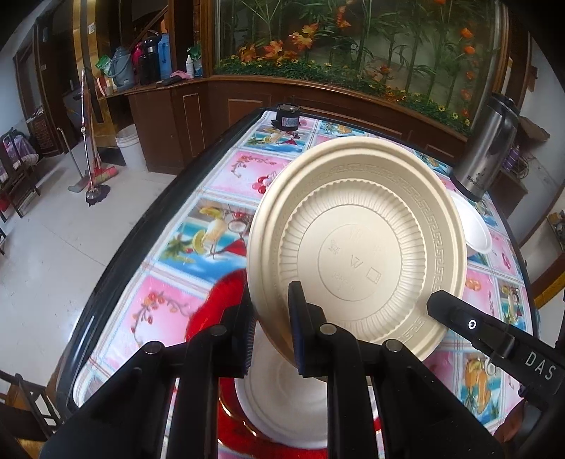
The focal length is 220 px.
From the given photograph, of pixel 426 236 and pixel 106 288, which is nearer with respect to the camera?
pixel 426 236

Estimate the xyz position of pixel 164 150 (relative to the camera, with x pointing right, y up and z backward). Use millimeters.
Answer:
(-794, 600, -1400)

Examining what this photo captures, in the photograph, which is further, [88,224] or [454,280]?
[88,224]

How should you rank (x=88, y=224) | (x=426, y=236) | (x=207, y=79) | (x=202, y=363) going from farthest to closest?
(x=88, y=224)
(x=207, y=79)
(x=426, y=236)
(x=202, y=363)

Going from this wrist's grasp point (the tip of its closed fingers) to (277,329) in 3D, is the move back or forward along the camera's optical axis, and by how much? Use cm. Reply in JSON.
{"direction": "back", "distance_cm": 2.9}

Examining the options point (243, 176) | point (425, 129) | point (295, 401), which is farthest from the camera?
point (425, 129)

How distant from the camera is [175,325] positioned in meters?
0.20

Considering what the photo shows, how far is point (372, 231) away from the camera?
0.15 meters

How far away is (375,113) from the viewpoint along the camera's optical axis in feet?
3.31

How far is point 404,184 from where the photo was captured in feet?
0.42

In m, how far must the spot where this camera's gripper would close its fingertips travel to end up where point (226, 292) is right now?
0.07

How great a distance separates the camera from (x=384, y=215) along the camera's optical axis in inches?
5.71

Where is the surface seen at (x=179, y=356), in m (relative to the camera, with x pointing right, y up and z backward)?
(-0.035, -0.047, -0.067)

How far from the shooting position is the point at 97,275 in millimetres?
976

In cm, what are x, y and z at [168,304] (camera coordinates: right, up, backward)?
(-11.6, -8.1, -21.6)

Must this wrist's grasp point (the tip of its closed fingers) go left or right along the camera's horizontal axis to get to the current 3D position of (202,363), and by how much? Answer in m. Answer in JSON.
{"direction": "left", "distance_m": 0.022}

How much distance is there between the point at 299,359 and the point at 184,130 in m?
1.55

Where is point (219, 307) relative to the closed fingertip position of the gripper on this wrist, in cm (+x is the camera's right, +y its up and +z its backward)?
(-4.6, -3.3, -5.2)

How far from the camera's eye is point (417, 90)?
0.86 m

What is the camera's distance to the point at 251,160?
0.40 metres

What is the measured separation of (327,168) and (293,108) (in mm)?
428

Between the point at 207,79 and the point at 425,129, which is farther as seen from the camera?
the point at 207,79

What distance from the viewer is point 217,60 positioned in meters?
1.03

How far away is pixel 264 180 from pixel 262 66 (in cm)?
108.5

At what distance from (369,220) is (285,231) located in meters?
0.07

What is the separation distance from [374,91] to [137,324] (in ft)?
4.54

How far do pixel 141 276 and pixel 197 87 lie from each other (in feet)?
4.33
